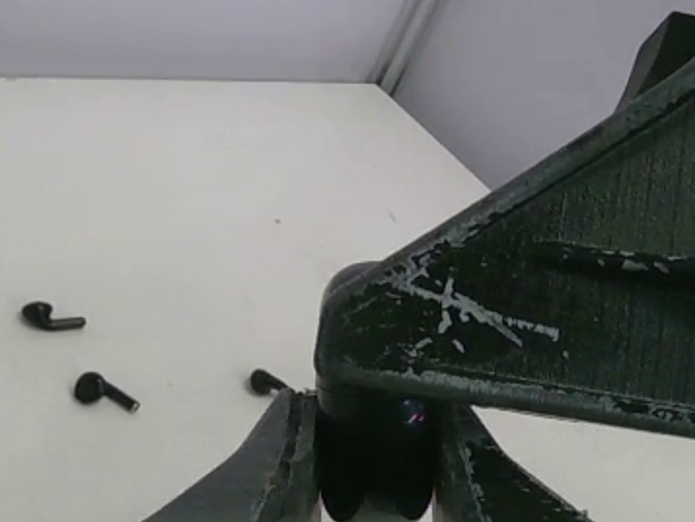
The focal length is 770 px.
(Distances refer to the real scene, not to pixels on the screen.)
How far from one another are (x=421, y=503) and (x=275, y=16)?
0.67 metres

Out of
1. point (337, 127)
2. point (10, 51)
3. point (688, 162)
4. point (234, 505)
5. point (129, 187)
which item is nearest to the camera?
point (234, 505)

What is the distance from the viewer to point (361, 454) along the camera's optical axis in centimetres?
11.8

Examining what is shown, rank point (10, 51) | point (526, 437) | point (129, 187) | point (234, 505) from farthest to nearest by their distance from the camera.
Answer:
point (10, 51)
point (129, 187)
point (526, 437)
point (234, 505)

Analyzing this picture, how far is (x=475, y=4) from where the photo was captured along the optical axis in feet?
2.64

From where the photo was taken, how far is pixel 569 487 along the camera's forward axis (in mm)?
487

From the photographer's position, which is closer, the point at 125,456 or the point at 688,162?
the point at 688,162

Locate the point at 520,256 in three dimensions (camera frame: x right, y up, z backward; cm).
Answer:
(2.5, 0.1, -11.1)

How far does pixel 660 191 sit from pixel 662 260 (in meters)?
0.01

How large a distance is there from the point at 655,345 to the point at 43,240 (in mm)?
426

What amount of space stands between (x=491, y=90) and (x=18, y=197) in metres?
0.50

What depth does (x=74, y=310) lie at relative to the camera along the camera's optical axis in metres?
0.43

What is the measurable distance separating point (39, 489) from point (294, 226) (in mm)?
294

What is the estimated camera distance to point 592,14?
2.366 ft

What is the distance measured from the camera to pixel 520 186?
4.41 inches

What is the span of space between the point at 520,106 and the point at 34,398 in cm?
57.1

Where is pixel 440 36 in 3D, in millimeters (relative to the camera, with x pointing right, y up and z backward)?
(102, 242, -841)

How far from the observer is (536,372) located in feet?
0.35

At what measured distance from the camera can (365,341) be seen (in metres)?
0.11

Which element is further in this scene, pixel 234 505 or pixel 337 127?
pixel 337 127

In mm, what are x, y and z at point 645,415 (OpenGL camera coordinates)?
(41, -22, -103)

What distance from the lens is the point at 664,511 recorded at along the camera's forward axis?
506 millimetres

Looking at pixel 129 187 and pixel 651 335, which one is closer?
pixel 651 335
